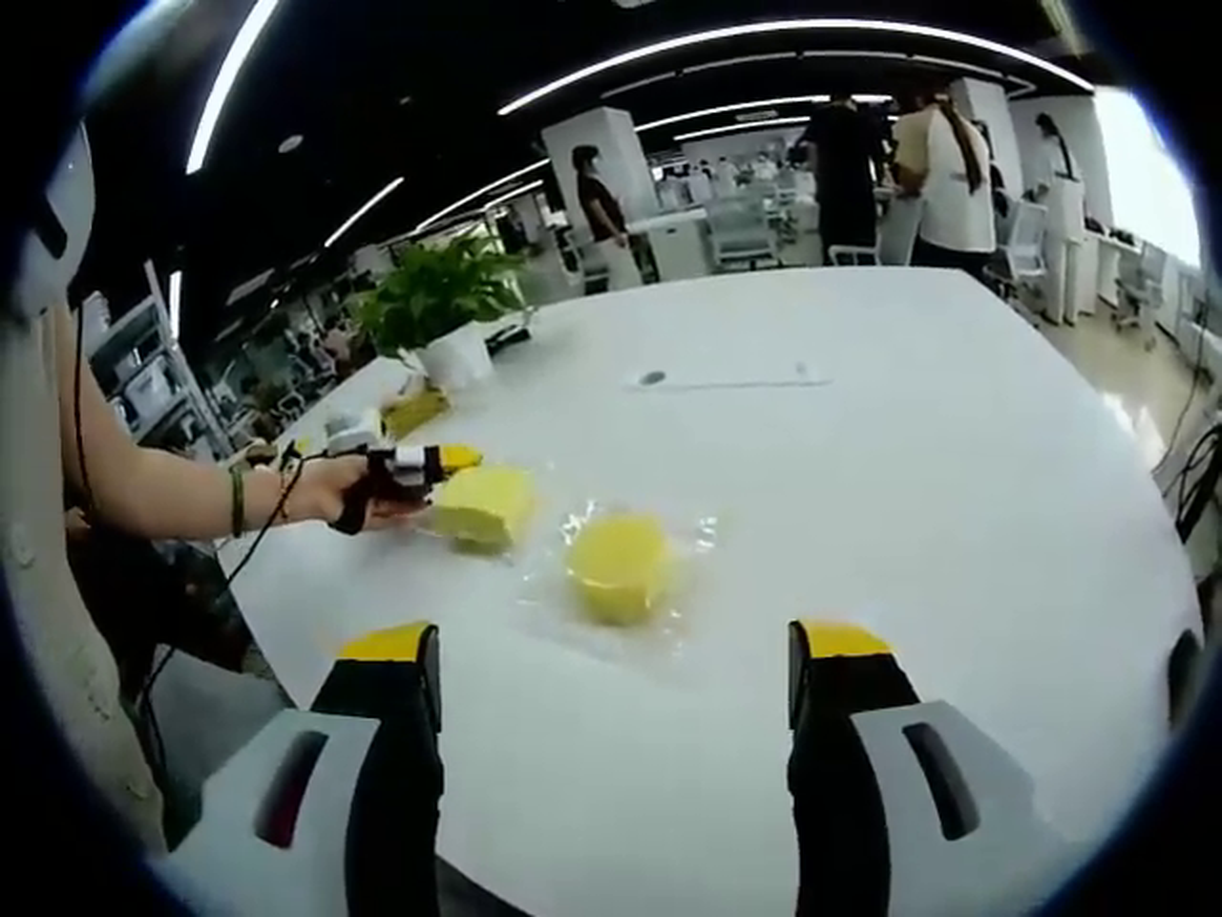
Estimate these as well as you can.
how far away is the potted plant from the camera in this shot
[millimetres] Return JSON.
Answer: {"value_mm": 696}
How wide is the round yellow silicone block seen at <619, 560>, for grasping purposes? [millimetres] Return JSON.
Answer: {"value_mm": 78}
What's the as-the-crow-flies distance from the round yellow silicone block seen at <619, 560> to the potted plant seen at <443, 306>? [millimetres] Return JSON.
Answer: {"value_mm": 641}
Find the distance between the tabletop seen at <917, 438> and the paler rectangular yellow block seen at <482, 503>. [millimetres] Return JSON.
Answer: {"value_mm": 446}
